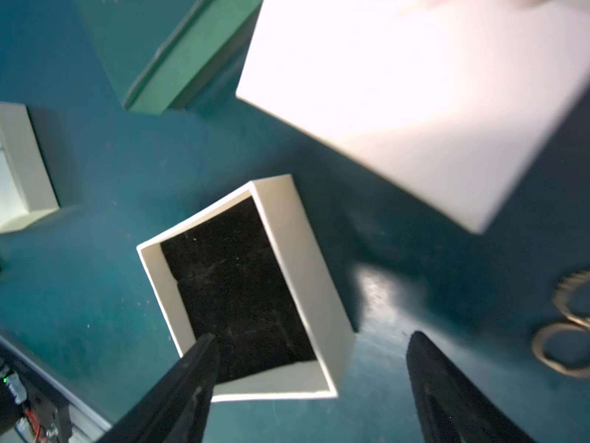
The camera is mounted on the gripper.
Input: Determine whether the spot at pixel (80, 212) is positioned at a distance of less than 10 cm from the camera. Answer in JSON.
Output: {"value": false}
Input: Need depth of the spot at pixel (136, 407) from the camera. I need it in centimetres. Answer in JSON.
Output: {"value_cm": 6.7}
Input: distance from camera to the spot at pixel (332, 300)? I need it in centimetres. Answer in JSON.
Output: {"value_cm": 11.6}
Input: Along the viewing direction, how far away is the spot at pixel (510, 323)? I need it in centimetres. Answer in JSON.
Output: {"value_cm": 9.3}
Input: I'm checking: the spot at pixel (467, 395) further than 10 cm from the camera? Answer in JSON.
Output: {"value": false}
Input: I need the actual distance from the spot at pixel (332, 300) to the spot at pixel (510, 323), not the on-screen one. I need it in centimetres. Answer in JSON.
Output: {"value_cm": 7.0}
